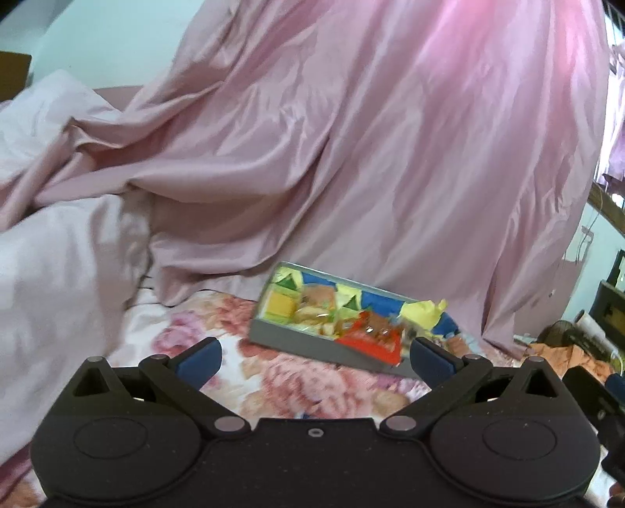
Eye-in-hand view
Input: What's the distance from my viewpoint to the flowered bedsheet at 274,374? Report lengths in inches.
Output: Approximately 13.5 inches
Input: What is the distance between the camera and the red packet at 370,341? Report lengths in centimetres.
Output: Approximately 34.2 centimetres
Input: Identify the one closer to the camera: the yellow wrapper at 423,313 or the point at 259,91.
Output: The point at 259,91
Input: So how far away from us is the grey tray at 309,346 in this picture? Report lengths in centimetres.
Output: Approximately 34.0 centimetres
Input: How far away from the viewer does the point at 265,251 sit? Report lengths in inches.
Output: Approximately 19.7 inches
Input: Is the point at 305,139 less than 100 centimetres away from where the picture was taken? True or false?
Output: True
